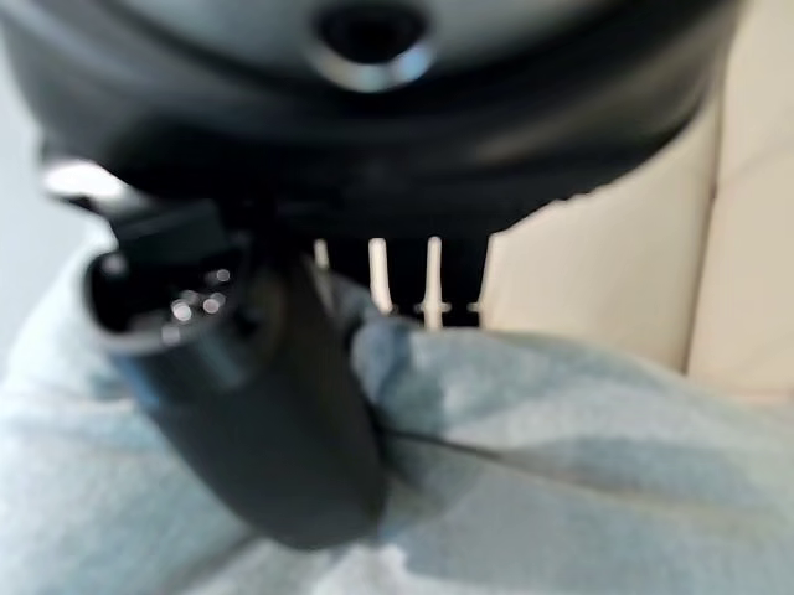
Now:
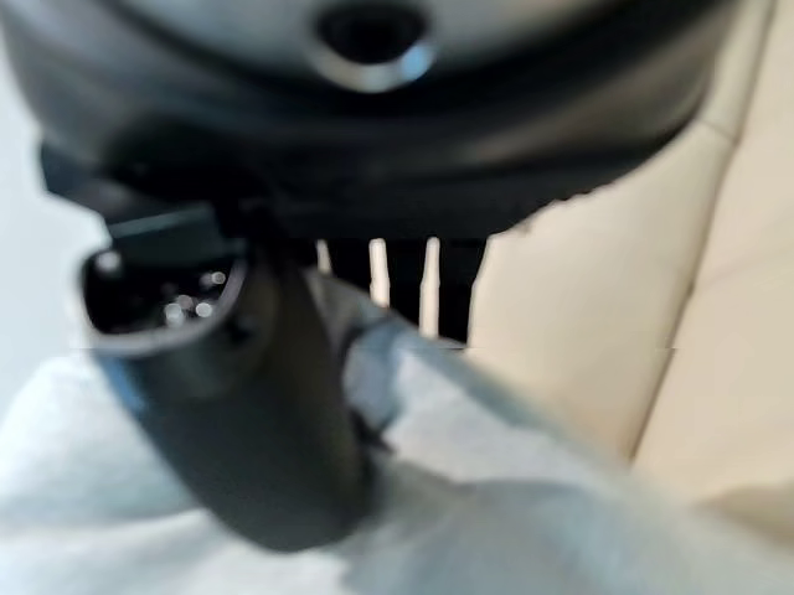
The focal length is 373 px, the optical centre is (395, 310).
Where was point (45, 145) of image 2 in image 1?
on the gripper
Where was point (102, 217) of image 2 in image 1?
on the gripper
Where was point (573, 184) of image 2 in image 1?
on the gripper
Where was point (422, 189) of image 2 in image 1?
on the gripper
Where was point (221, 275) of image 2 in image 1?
on the gripper
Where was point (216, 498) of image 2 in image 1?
on the gripper
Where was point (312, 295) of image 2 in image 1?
on the gripper
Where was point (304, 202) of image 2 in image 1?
on the gripper
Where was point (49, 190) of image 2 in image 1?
on the gripper
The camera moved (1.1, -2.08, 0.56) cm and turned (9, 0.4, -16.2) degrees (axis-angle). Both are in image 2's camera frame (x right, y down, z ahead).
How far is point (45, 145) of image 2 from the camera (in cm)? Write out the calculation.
In image 1: it moves with the camera, so can't triangulate
Depth ≈ 5.6 cm
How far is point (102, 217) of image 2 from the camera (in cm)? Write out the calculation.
In image 1: it moves with the camera, so can't triangulate
Depth ≈ 6.2 cm
